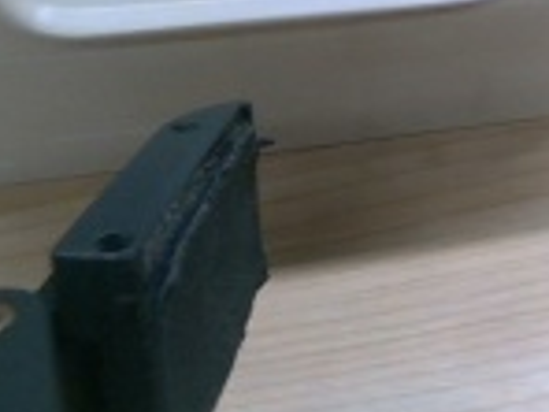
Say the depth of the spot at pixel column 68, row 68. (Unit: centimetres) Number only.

14.9

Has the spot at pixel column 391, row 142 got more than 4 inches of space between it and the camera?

Yes

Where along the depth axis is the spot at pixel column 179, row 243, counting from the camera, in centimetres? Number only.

7.8

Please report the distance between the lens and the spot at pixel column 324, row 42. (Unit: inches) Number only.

5.9

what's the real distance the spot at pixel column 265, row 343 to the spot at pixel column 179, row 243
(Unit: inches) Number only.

3.2

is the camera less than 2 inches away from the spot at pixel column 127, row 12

No

